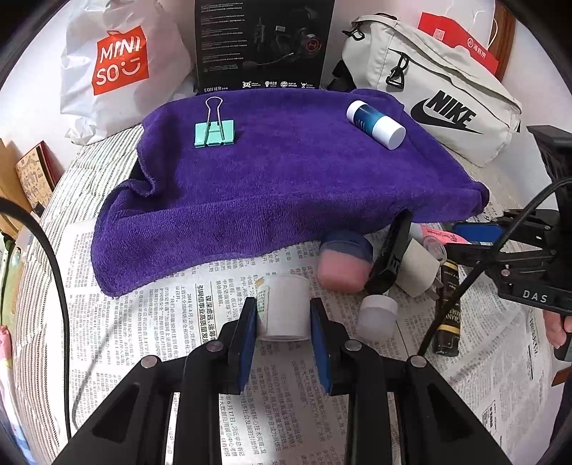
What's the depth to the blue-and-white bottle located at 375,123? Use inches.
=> Roughly 8.5 in
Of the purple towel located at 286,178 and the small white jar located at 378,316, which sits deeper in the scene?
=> The purple towel
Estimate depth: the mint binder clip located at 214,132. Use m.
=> Roughly 0.197 m
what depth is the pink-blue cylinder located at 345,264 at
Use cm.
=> Roughly 12.7 cm
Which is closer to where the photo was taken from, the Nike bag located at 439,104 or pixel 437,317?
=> Pixel 437,317
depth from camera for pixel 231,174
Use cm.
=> Roughly 18.1 cm
